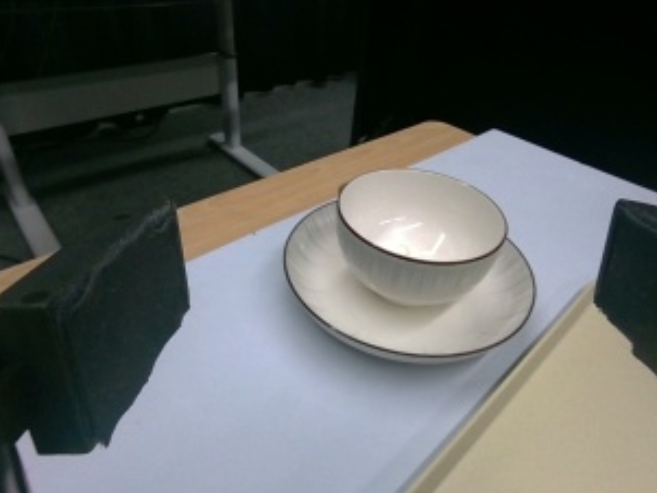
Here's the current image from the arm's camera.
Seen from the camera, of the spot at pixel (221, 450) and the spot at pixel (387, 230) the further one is the spot at pixel (387, 230).
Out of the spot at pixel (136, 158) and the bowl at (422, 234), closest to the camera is the bowl at (422, 234).
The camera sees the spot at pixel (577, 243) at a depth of 42.9cm.
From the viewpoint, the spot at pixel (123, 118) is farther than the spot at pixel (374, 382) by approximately 178.8cm.
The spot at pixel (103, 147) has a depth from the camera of 196.5cm.
